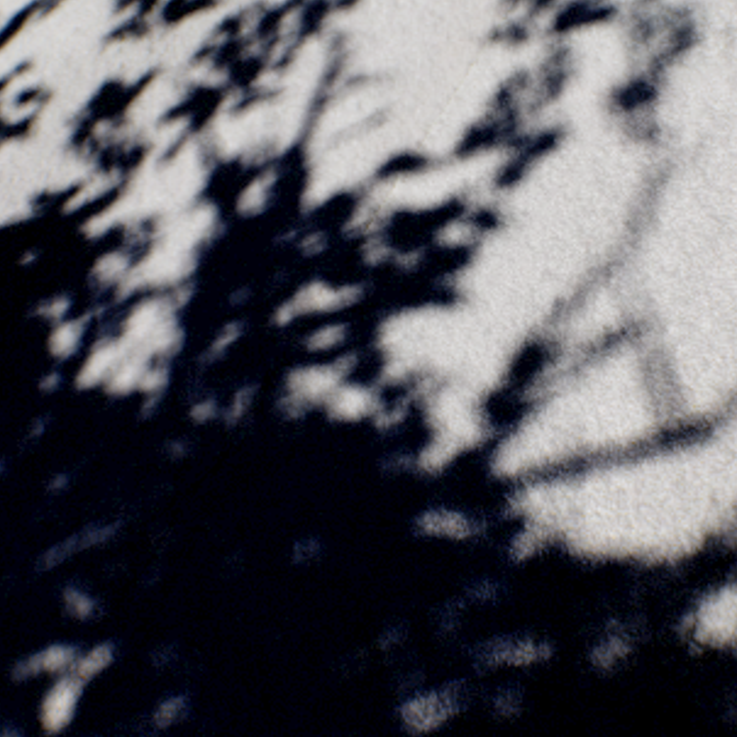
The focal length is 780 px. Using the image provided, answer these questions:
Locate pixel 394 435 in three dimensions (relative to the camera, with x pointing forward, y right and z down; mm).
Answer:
(3563, 138, 274)

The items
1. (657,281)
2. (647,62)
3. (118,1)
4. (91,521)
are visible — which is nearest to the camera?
(657,281)

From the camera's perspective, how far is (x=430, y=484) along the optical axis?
342cm

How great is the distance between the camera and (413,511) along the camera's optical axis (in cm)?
343

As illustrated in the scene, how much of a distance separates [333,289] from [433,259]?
0.54 metres

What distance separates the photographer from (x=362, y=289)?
3832 mm

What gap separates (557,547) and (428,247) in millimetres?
1471

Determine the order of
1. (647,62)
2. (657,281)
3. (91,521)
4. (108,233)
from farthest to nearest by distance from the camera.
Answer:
(108,233)
(91,521)
(647,62)
(657,281)

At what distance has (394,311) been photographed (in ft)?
12.2

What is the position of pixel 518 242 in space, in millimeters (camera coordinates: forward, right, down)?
(3459, 688, -573)

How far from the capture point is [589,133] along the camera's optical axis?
339cm

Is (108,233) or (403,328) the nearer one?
(403,328)

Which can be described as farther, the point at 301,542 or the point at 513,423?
the point at 301,542

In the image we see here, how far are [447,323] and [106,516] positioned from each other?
1.95 metres

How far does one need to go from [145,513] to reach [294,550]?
2.86 ft

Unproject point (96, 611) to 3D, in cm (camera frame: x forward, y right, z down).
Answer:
(416, -119, 106)

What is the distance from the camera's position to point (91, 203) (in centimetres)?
498

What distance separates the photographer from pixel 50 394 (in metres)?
4.70

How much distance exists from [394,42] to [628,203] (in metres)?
1.72

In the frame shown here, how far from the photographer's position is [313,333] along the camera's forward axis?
3916 millimetres

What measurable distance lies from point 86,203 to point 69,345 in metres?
0.89

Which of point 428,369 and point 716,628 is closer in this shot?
point 716,628

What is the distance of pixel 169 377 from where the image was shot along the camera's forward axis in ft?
14.1
